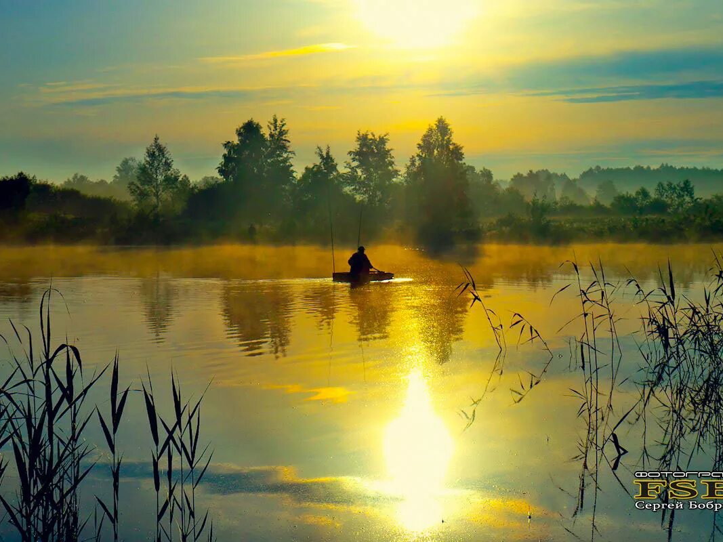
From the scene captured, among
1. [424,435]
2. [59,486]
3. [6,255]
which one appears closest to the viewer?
[59,486]

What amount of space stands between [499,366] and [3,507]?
821 centimetres

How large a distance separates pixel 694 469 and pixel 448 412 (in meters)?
3.21

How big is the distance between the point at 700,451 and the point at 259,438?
4872 millimetres

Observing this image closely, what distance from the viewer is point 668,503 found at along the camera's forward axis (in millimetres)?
7191

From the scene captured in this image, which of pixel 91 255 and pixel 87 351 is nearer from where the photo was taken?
pixel 87 351

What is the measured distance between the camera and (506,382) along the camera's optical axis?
12006 millimetres

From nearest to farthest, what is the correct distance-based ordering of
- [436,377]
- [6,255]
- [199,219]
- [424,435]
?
[424,435] → [436,377] → [6,255] → [199,219]

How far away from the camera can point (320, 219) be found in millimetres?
72818

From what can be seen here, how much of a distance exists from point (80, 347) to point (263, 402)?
5609 mm

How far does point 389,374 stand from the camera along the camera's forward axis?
12.7m

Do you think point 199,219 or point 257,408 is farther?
point 199,219

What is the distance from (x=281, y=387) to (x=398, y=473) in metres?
4.07

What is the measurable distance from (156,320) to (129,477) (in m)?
11.5

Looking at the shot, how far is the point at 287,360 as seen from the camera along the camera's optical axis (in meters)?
13.8

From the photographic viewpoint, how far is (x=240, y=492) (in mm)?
7429

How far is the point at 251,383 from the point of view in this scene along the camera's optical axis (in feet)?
39.0

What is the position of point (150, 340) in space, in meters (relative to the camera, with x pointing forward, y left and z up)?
(15.91, 4.22, -1.39)

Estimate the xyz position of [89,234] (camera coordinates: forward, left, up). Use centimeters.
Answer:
(6448, 2196, 293)

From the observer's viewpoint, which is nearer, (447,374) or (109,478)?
(109,478)

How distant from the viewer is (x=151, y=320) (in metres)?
18.8

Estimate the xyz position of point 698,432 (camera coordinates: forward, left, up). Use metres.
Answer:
(9.14, -3.91, -1.87)

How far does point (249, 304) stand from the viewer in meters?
22.3
